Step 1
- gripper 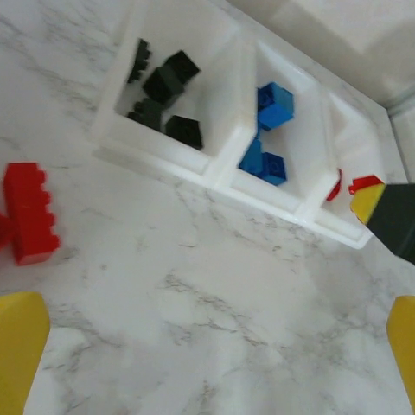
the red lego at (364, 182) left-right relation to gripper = right
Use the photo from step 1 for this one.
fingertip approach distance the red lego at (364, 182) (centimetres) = 20.2
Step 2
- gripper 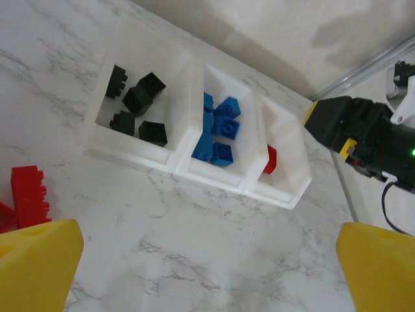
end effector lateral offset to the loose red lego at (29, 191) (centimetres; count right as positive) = -16.2
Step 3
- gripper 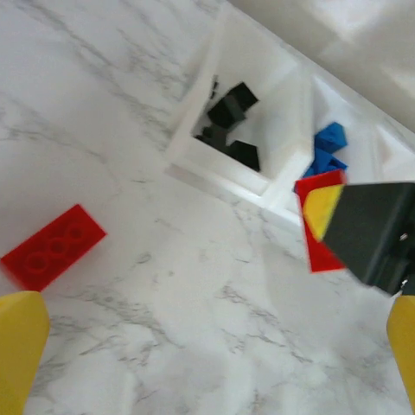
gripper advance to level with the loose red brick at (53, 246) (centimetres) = 11.5
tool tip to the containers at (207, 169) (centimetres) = 22.6
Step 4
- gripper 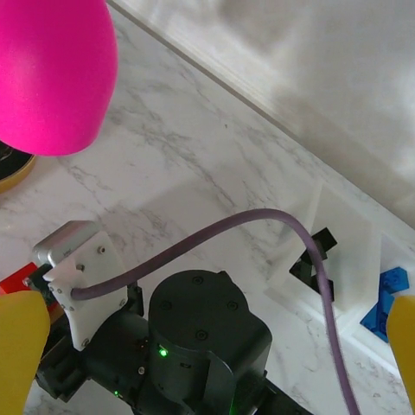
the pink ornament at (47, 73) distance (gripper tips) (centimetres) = 17.3
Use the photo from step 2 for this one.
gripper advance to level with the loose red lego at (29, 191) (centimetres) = 10.9
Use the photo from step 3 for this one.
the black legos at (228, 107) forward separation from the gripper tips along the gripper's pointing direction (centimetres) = 29.9
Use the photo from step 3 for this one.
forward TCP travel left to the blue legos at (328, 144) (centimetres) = 36.6
